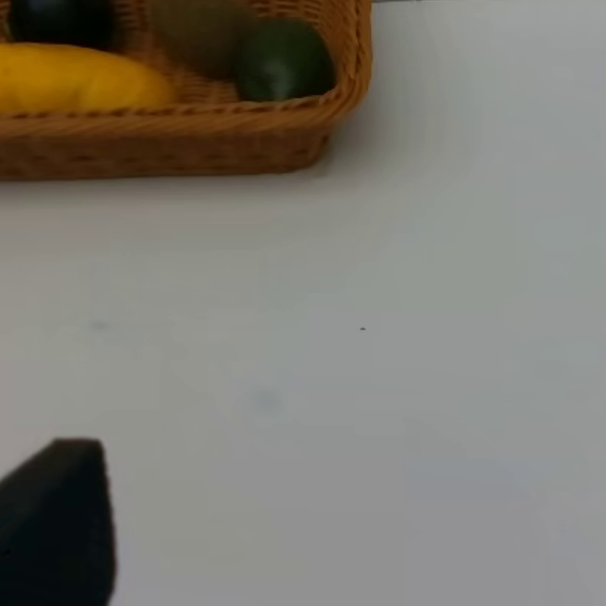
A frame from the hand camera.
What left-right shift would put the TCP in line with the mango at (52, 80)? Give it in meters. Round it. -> About 0.19 m left, I think.
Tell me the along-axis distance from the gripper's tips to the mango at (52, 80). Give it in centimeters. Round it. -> 38 cm.
